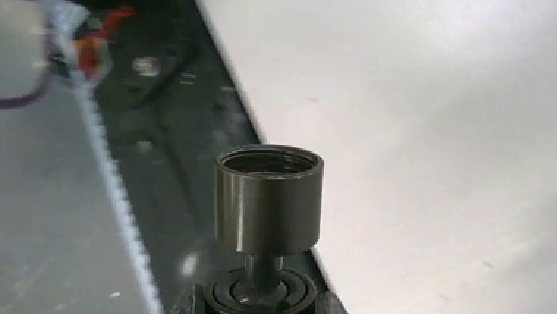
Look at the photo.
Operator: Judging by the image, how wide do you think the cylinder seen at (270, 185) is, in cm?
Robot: 2.2
